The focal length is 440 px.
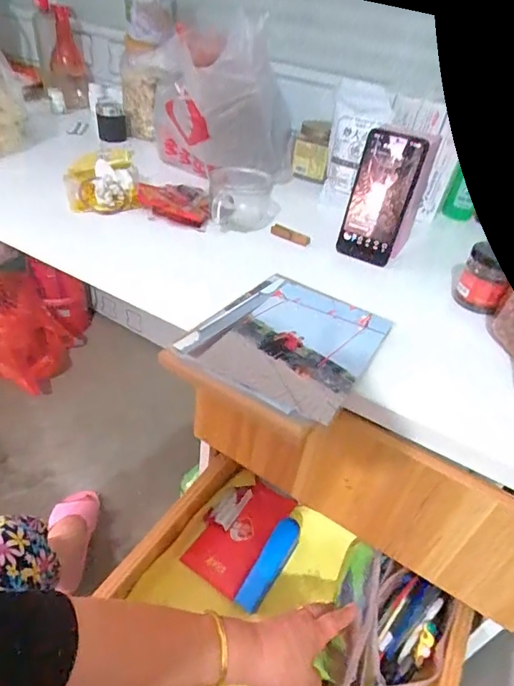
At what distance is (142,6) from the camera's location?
0.796m

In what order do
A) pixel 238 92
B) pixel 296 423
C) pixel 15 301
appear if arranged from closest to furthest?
pixel 296 423 < pixel 238 92 < pixel 15 301

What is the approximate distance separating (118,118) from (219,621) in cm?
96.5

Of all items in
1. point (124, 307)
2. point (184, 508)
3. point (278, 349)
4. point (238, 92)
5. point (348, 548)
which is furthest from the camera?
point (124, 307)

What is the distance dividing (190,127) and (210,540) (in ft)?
2.210

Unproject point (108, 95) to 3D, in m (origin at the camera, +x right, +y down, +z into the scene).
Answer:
(-0.350, -0.583, 1.031)

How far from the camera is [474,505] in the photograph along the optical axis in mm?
381

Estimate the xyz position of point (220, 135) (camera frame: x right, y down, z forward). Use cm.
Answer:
(-6.3, -35.5, 74.9)

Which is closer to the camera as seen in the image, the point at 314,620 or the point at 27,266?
the point at 314,620

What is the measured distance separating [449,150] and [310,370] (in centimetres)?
51.5

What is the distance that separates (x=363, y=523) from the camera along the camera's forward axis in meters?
0.477

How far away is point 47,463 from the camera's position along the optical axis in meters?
1.148

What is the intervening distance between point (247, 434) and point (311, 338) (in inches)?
5.70

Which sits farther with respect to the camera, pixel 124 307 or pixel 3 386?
pixel 124 307

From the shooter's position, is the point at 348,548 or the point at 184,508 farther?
the point at 348,548

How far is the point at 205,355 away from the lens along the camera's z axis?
1.303 feet

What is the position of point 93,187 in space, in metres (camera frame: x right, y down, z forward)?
(-0.255, -0.243, 0.683)

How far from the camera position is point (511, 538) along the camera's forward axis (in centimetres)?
37.8

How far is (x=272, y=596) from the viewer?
0.569 meters

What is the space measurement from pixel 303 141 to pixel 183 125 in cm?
23.2

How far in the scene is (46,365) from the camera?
1.375m

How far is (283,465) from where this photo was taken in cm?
50.6

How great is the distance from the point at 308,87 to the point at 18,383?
1162mm
